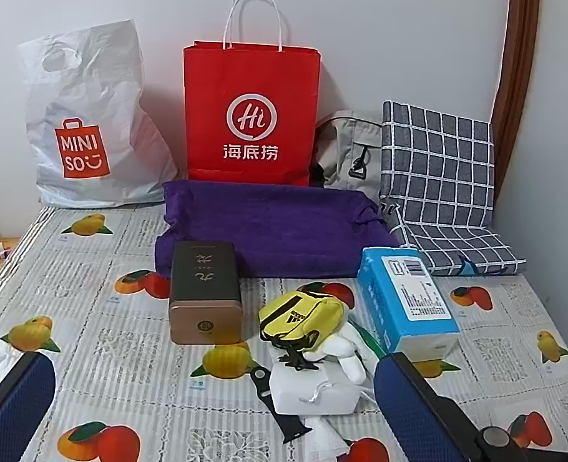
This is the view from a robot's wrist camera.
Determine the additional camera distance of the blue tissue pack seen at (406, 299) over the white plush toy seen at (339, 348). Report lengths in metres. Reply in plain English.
The depth of the blue tissue pack seen at (406, 299) minus the depth of the white plush toy seen at (339, 348) comes out to 0.087 metres.
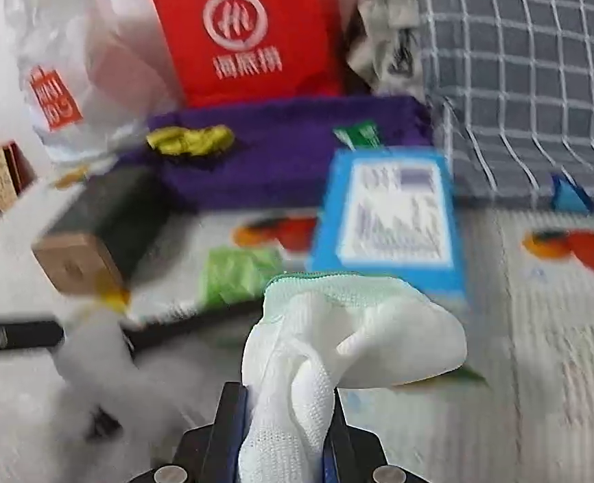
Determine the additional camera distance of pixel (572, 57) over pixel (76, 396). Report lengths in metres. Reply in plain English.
The depth of pixel (572, 57) minus the depth of pixel (76, 396) comes out to 0.122 metres.
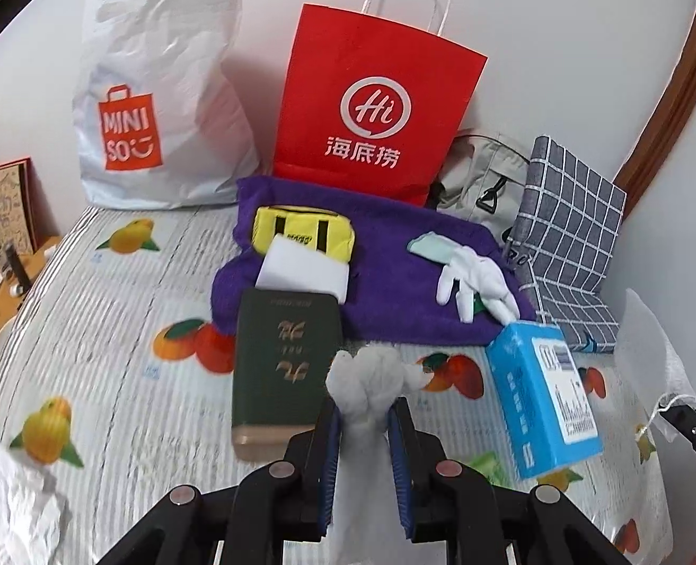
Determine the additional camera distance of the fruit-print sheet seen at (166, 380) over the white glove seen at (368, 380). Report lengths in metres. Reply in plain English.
The depth of the fruit-print sheet seen at (166, 380) minus the depth of the white glove seen at (368, 380) comes out to 0.123 metres.
